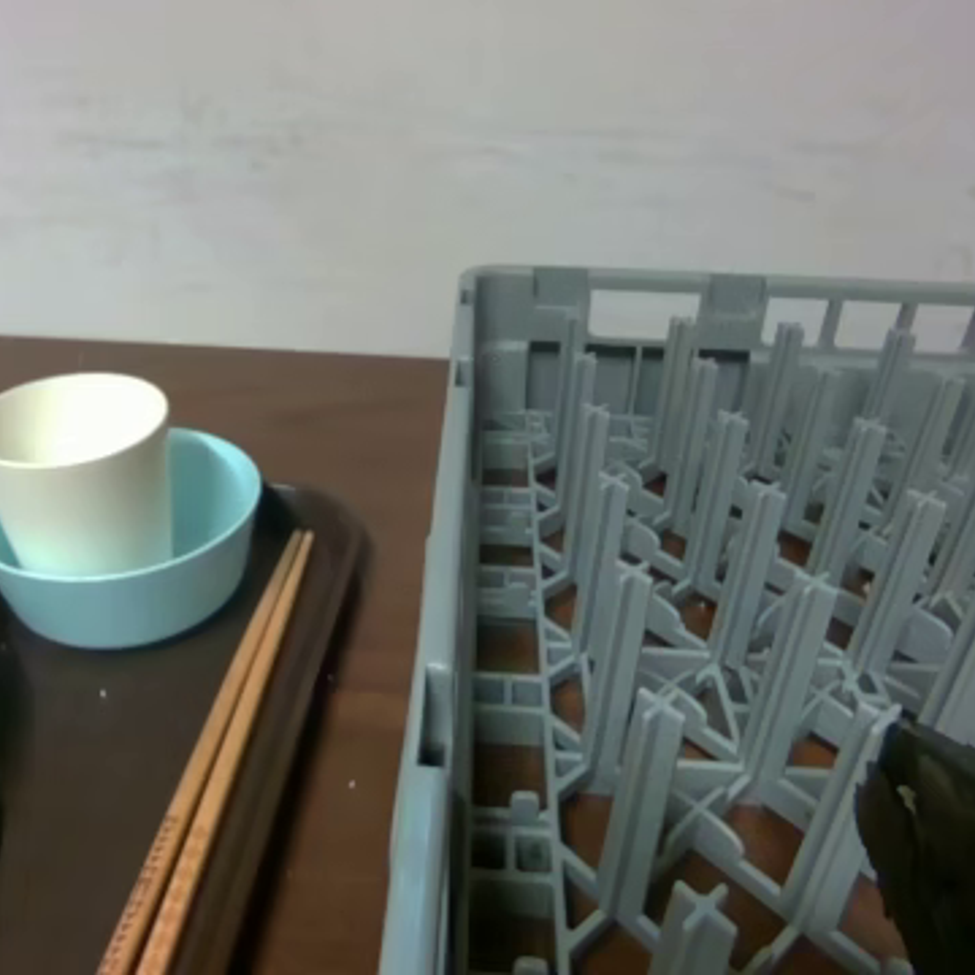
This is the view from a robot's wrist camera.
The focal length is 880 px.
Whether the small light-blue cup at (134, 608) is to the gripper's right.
No
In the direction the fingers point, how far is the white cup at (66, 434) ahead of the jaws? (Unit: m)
I'd say 0.263 meters.
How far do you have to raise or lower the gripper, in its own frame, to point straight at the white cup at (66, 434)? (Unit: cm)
The up/down offset of the white cup at (66, 434) from the tool axis, in the end effector's frame, is 6.0 centimeters down.
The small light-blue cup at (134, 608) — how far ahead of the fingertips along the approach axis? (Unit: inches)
Roughly 8.4 inches.
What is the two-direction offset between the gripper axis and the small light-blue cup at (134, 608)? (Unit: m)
Move the gripper 0.110 meters to the left and 0.112 meters down.
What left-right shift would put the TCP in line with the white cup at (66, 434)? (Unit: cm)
14.6 centimeters to the left, roughly.
